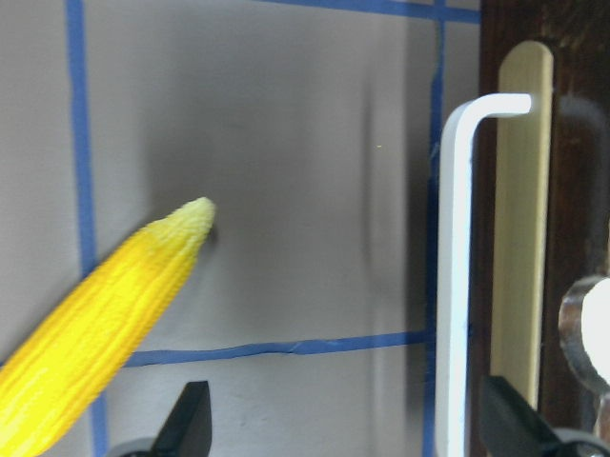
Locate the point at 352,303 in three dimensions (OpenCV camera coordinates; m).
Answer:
(0.033, 0.054, 0.329)

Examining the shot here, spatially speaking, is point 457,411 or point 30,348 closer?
point 457,411

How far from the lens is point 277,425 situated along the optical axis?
0.325 m

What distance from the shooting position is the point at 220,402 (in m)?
0.313

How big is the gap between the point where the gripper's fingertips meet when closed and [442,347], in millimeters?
51

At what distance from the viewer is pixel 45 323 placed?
25.0 cm

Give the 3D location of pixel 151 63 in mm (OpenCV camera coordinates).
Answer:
(-99, -105, 279)

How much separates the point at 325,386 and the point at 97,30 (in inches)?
11.20

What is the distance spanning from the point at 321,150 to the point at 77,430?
25.0 cm

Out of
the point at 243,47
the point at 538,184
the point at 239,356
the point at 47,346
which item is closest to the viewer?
the point at 538,184

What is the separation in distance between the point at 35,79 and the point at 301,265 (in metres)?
0.203

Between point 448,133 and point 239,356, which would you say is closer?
point 448,133

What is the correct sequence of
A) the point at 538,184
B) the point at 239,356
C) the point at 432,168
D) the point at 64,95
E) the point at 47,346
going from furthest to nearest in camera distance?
the point at 432,168 → the point at 239,356 → the point at 64,95 → the point at 47,346 → the point at 538,184

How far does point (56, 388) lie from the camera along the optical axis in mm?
240

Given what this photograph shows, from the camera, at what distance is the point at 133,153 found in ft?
0.925

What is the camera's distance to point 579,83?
0.167 m

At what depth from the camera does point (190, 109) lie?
0.287 metres

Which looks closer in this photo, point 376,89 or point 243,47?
point 243,47

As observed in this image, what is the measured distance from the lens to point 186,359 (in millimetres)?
303

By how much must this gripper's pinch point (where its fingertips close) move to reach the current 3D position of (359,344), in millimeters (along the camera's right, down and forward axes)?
(27, 29, 174)

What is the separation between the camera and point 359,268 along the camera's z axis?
1.076 ft

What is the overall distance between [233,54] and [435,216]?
18.6 centimetres

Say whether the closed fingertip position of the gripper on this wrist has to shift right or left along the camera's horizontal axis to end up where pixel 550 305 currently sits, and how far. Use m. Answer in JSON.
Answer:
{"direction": "right", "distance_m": 0.085}

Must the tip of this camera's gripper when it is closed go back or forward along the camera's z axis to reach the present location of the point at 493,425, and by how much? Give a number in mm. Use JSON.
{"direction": "back", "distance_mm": 26}

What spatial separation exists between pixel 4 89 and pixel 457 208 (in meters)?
0.265

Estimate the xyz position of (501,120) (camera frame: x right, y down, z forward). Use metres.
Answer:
(0.082, -0.047, 0.187)

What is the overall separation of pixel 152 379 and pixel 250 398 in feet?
0.228
